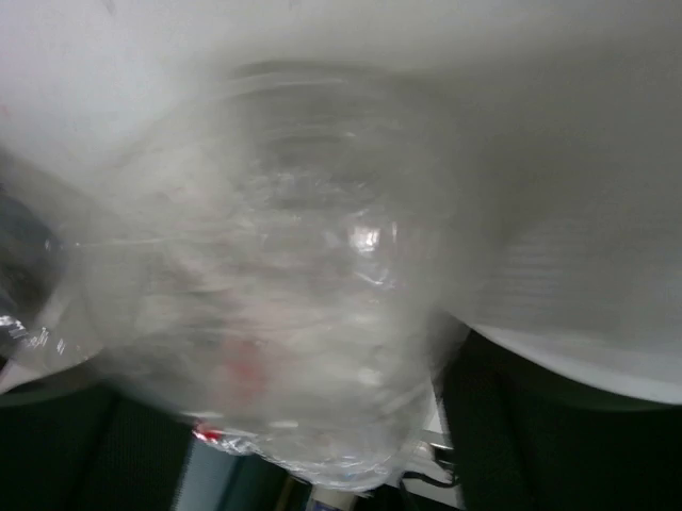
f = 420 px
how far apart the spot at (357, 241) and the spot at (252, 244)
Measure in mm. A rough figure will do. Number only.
30

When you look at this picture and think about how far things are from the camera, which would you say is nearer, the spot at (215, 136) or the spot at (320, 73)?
spot at (320, 73)

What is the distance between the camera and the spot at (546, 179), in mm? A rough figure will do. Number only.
81

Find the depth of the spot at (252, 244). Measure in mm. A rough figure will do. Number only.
116

